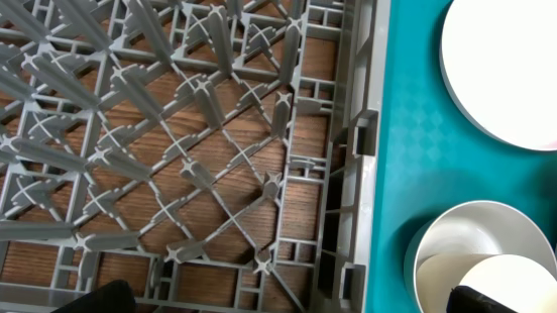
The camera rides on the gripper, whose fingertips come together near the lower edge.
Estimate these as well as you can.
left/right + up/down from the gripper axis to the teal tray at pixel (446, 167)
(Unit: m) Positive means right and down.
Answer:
(0.147, 0.051)
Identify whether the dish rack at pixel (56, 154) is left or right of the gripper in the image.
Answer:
left
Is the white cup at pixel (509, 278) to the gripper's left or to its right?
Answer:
right
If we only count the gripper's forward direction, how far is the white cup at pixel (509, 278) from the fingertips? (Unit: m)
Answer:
0.090
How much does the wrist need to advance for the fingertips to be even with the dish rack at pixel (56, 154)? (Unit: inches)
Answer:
5.5
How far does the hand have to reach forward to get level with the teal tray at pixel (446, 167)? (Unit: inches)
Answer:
8.4
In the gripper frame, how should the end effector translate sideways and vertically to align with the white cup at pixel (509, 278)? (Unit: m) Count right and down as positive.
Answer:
(0.140, 0.075)
